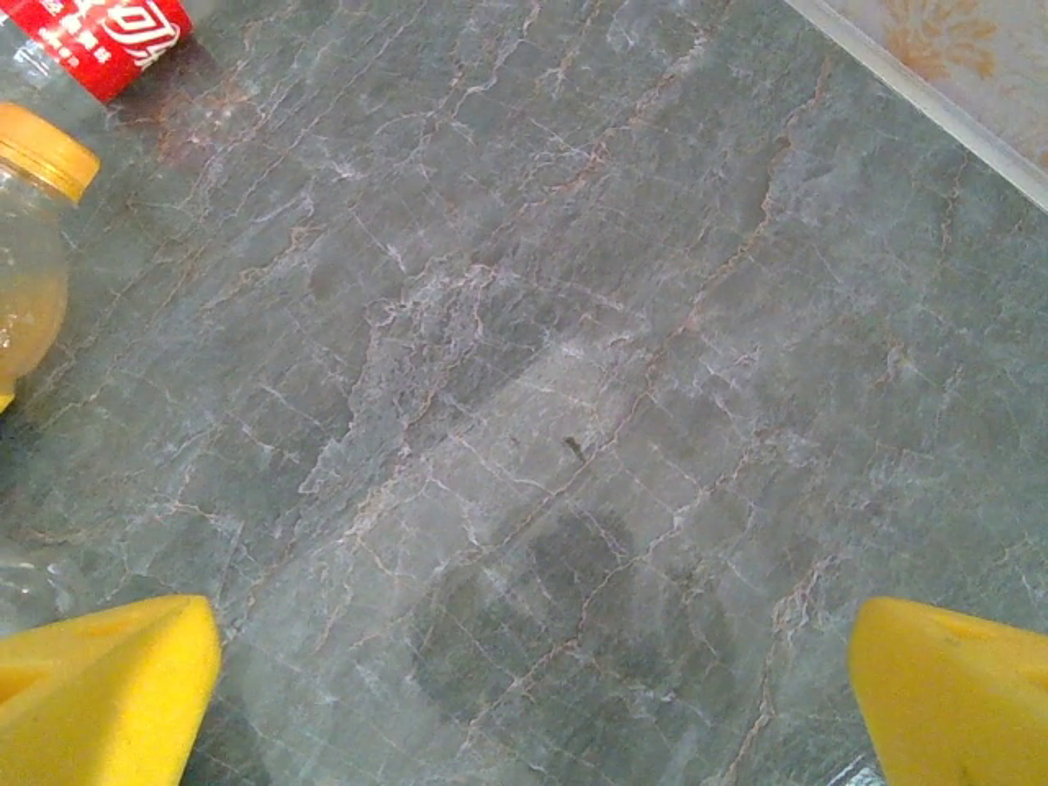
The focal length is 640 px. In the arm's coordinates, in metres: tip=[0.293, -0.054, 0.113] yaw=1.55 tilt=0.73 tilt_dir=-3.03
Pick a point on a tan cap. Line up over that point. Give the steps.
Tan cap: at (35, 146)
Going straight down, the gripper lands at: (571, 594)
Gap right in the picture ≈ -0.162 m
Gap up in the picture ≈ 0.134 m
Picture right, in the arm's axes = (cos(yaw), sin(yaw)) = (cos(1.55), sin(1.55)) = (0.021, 1.000)
Picture up, in the arm's axes = (-sin(yaw), cos(yaw)) = (-1.000, 0.021)
Move = gap right × picture right + gap up × picture up = -0.162 × (0.021, 1.000) + 0.134 × (-1.000, 0.021) = (-0.137, -0.159) m
Goal = tip + move = (0.293, -0.054) + (-0.137, -0.159) = (0.156, -0.213) m
Distance to move = √((-0.137)² + (-0.159)²) = 0.210 m
Lined up already (within 0.02 m)? 0.210 ≥ 0.02, so no
